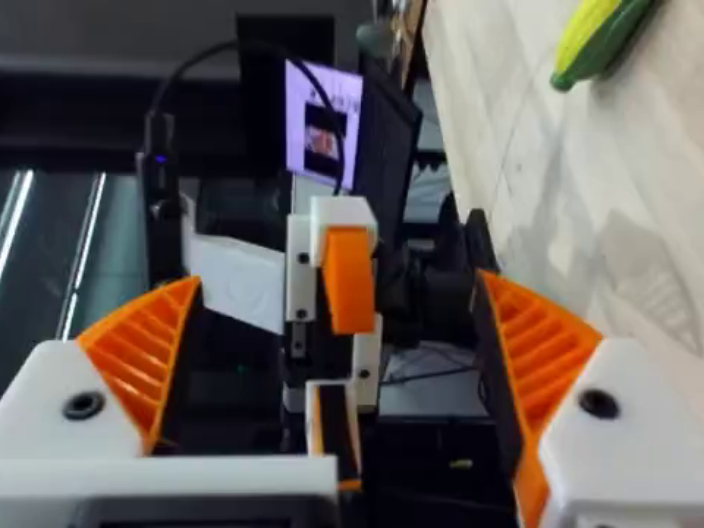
Can you tell me whether the point at [634, 126] or the point at [103, 82] is closer to the camera?
A: the point at [634, 126]
B: the point at [103, 82]
A: the point at [634, 126]
Say whether the point at [198, 27] is located less than 2 m from the camera that shot this.
A: Yes
B: No
B: No
By what amount is the point at [376, 31] deeper than the point at [693, 119]?
A: 0.17 m
B: 0.33 m
C: 0.64 m
D: 1.25 m
D: 1.25 m
